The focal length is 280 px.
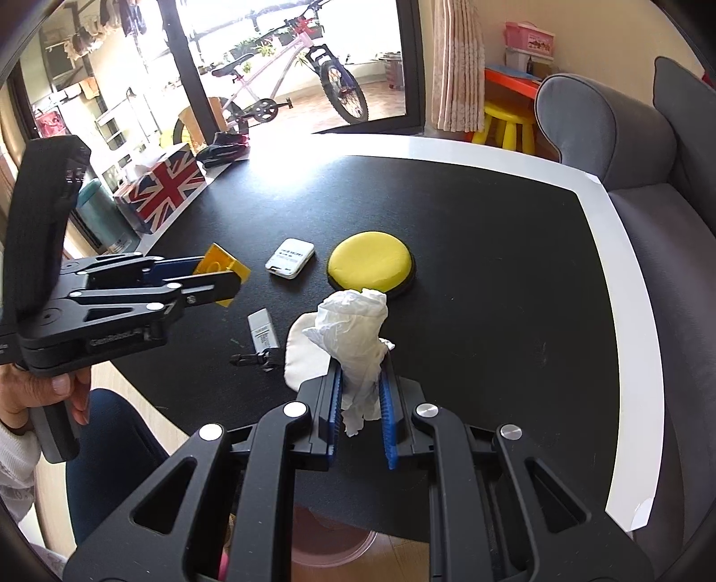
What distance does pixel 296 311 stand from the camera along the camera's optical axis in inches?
9.82

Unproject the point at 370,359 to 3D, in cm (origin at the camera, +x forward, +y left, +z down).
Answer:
(10.5, -0.5, 2.7)

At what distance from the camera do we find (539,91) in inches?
14.63

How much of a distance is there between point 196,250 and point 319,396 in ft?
1.109

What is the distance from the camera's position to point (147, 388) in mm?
217

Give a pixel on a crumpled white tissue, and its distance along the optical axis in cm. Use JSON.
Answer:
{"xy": [356, 334], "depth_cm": 10.1}

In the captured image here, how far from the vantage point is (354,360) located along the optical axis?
0.102m

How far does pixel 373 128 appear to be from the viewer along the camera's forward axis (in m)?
1.341

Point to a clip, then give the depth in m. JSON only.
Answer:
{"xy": [269, 359], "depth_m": 0.206}

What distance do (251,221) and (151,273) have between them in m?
0.212

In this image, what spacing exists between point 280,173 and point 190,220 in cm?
17.0

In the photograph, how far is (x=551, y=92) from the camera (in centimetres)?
34.3

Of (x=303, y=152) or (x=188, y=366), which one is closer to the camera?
(x=188, y=366)

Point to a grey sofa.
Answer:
(649, 148)

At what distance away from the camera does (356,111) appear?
4.765 ft

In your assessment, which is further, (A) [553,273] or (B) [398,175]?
(B) [398,175]

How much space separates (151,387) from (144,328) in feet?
0.619

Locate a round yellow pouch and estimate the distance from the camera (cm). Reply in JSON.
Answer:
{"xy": [369, 265], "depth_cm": 23.2}

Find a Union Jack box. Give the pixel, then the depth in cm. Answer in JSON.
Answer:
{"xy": [166, 188], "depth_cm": 38.8}

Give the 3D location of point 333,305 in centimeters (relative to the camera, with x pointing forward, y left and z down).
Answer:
(10.6, 0.9, 0.6)

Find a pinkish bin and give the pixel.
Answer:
[331, 544]

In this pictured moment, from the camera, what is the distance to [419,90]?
45.36 inches

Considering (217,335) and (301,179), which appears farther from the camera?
(301,179)
